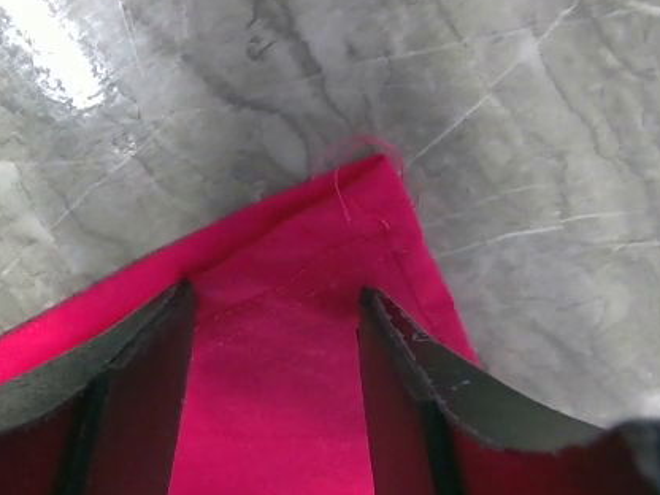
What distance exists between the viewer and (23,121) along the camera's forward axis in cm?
12.9

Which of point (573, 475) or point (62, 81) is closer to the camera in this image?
point (573, 475)

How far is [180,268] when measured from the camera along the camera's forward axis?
0.148 metres

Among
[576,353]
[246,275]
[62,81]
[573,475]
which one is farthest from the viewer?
[576,353]

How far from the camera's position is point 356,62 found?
13.0cm

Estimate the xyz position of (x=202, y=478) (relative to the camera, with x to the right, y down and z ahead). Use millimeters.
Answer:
(-37, 66, 179)

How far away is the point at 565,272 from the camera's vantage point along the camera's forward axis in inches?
6.25

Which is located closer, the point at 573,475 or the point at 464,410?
the point at 573,475

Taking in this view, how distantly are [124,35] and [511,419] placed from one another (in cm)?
10.1

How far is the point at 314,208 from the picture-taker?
0.143 meters

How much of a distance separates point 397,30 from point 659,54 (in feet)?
0.188

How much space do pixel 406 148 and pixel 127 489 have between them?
89 mm

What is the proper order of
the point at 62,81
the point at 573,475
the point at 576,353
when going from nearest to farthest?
1. the point at 573,475
2. the point at 62,81
3. the point at 576,353

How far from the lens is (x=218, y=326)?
0.156 metres

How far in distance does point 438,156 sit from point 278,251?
0.141ft

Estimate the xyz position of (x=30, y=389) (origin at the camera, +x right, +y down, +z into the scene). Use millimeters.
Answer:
(-40, 19, 82)

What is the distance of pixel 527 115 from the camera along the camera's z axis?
0.454ft

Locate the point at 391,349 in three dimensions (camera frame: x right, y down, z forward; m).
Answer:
(0.010, 0.017, 0.103)

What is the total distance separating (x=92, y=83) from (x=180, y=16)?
0.92 inches

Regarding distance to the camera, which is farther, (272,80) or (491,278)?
(491,278)

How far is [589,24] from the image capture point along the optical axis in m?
0.130

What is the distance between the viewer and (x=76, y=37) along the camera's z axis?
122mm

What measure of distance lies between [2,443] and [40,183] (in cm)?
9.3
